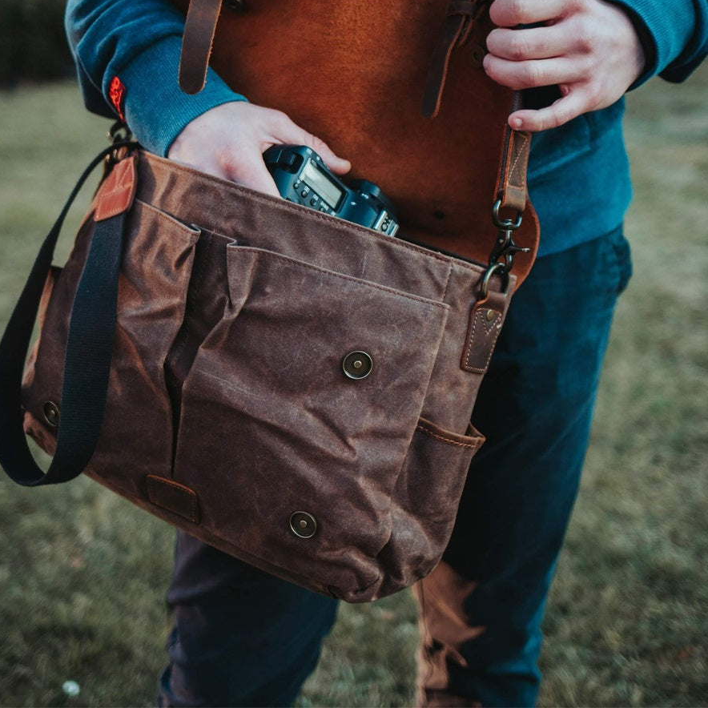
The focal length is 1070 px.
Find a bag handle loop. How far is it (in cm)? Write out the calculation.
Position in the image: (77, 351)
Endpoints: (29, 484), (115, 142)
Size in the image = √((115 - 29)² + (484 - 142)²) = 353 px
Actual size ≈ 28.7 cm
Depth = focal length × actual size / size in the image = 1070 × 28.7 / 353 = 87.0 cm
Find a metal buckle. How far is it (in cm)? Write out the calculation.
Position in the image: (501, 249)
Endpoints: (484, 299), (500, 198)
Size in the image = √((500 - 484)² + (299 - 198)²) = 102 px
Actual size ≈ 7.8 cm
Depth = focal length × actual size / size in the image = 1070 × 7.8 / 102 = 81.8 cm
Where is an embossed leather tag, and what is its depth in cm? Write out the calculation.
Position in the image: (117, 191)
Endpoints: (102, 220), (134, 157)
Size in the image = √((134 - 102)² + (220 - 157)²) = 71 px
Actual size ≈ 6.0 cm
Depth = focal length × actual size / size in the image = 1070 × 6.0 / 71 = 90.4 cm
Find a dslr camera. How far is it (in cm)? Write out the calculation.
Position in the image: (328, 189)
Endpoints: (263, 155), (397, 224)
Size in the image = √((397 - 263)² + (224 - 155)²) = 151 px
Actual size ≈ 12.1 cm
Depth = focal length × actual size / size in the image = 1070 × 12.1 / 151 = 85.7 cm
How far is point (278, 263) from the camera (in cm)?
81.6
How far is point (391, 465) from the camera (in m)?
0.810
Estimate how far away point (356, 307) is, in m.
0.801
